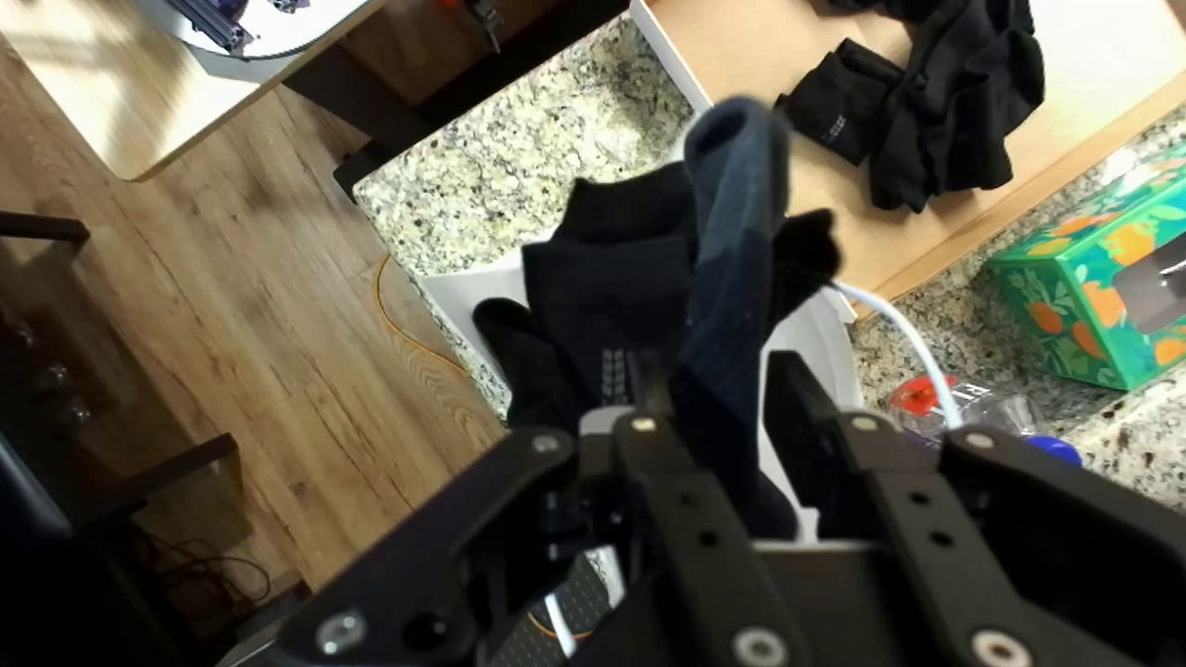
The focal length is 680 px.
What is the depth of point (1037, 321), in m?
0.58
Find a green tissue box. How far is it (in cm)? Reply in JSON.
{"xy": [1089, 276], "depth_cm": 51.0}
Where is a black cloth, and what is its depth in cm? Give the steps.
Location: (924, 119)
Opposite edges: (776, 106), (1037, 106)
Apparent span = 1037 - 776 = 261 px
True span: about 22.6 cm
Depth = focal length * true span / apparent span = 680 * 22.6 / 261 = 58.9 cm
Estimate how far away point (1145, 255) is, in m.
0.51
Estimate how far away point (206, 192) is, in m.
1.43
